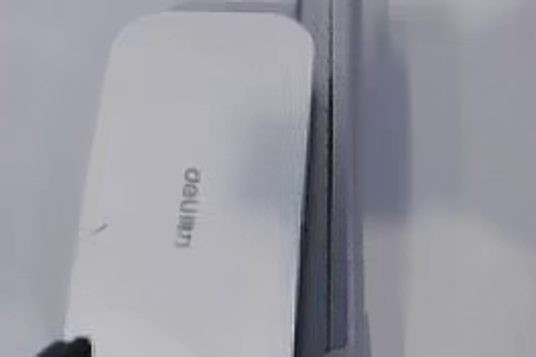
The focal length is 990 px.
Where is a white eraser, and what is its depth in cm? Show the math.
Location: (193, 197)
Endpoints: (79, 229), (298, 245)
Span in the image = sqrt((298 - 79)^2 + (245 - 229)^2) = 220 px
Actual span ≈ 6.1 cm
Depth = focal length * actual span / span in the image = 990 * 6.1 / 220 = 27.4 cm
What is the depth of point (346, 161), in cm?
31.4
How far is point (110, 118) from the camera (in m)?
0.291
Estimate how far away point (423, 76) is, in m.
0.336
